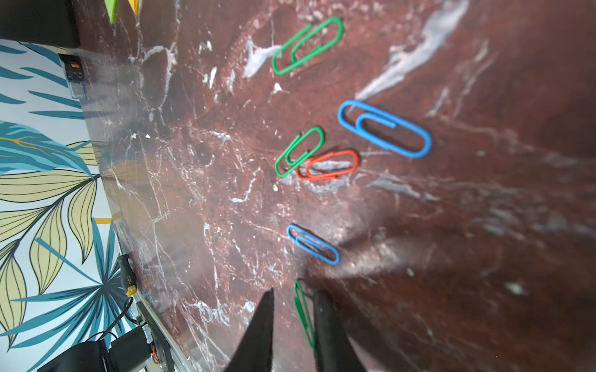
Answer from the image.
Operator: How far would I have to move to get from the spot at pixel (293, 116) to the spot at pixel (183, 78) in a straight line in meters?
Robot: 0.100 m
Operator: How far would I have to move to get from the spot at pixel (199, 32) to the spot at pixel (424, 73) in a straight line in meters?
Robot: 0.119 m
Operator: How far would I have to move to get from the spot at pixel (371, 32) to the spot at pixel (293, 203) in a straight line in meters?
Robot: 0.065 m
